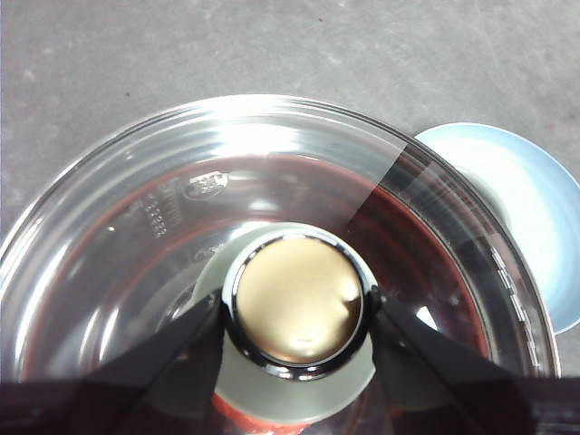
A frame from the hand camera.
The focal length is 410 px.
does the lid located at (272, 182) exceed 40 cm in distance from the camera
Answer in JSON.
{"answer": false}
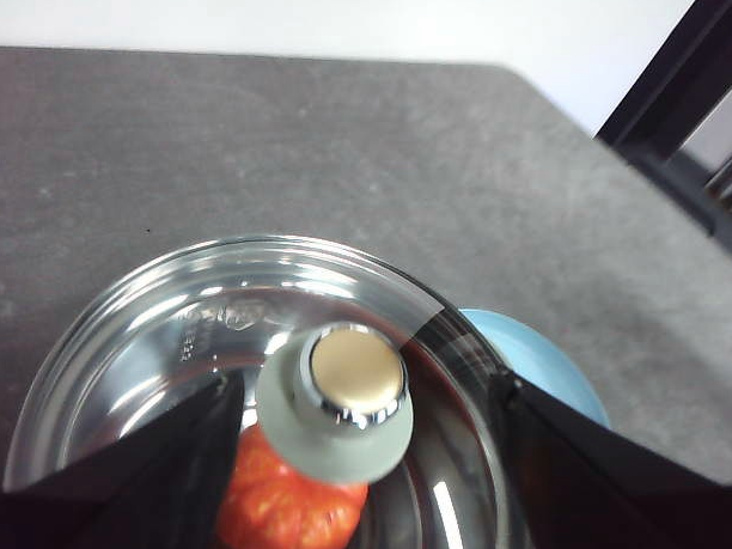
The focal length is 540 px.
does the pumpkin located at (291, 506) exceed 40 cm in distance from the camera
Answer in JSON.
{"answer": false}
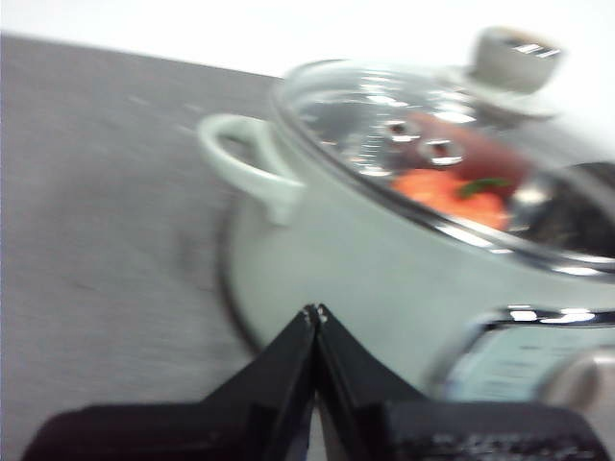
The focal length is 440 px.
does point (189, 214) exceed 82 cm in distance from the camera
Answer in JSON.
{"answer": false}
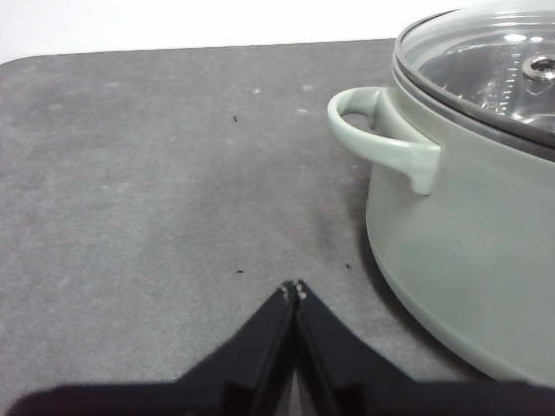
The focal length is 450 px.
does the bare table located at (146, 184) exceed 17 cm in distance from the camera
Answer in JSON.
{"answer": true}
